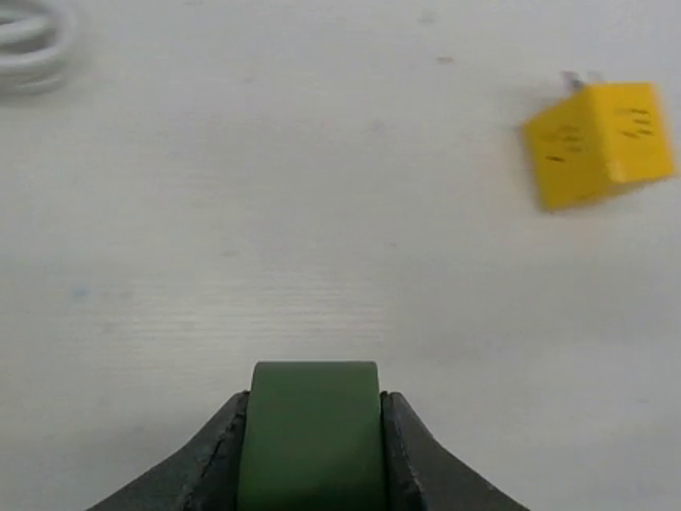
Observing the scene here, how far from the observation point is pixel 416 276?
353mm

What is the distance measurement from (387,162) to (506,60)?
132 mm

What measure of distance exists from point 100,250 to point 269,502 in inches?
7.91

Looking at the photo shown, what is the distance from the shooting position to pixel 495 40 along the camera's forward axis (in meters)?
0.425

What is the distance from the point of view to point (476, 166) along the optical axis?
391mm

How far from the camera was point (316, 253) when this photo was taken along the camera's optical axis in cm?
32.8

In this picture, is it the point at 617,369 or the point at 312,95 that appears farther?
the point at 617,369

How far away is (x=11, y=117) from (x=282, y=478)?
0.773ft

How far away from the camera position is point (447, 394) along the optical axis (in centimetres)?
34.4

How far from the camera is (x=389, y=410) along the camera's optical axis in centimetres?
12.8

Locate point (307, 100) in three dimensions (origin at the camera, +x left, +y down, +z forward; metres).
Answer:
(0.018, -0.085, 0.347)

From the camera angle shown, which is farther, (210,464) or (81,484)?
(81,484)

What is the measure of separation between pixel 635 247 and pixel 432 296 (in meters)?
0.188

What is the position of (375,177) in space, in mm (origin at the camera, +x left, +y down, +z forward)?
(-20, -44, 355)

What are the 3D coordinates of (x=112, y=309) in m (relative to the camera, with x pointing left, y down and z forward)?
(0.102, 0.024, 0.277)

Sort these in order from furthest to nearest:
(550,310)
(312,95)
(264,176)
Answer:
(550,310), (312,95), (264,176)

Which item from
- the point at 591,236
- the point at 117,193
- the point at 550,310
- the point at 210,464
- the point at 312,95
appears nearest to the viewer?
the point at 210,464

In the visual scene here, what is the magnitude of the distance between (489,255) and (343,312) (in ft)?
0.358

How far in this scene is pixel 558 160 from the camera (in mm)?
381

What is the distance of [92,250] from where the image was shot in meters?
0.279

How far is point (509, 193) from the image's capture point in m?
0.399

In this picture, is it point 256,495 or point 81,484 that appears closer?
point 256,495

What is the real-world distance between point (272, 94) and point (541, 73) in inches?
8.18
